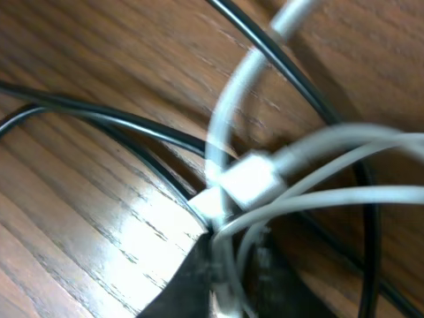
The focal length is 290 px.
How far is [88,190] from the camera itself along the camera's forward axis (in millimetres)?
113

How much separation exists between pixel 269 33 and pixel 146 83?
0.145 feet

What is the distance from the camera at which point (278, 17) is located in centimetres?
8.6

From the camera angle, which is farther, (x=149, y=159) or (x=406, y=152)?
(x=149, y=159)

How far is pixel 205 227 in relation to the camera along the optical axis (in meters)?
0.100

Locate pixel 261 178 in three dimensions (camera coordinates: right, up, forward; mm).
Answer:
(15, -6, 88)

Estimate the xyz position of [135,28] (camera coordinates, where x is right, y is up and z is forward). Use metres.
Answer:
(-0.026, 0.044, 0.098)

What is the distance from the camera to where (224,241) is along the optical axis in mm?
95

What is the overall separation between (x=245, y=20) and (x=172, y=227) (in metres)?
0.074

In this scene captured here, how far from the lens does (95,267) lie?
117 mm

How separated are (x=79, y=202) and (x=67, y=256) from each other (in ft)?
0.081

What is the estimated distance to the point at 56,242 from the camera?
120 millimetres

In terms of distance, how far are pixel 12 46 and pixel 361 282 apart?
5.93 inches

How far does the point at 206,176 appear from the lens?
99 mm

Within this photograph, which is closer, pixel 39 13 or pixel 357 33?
pixel 357 33

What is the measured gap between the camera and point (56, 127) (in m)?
0.112

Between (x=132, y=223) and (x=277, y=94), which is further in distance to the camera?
(x=132, y=223)

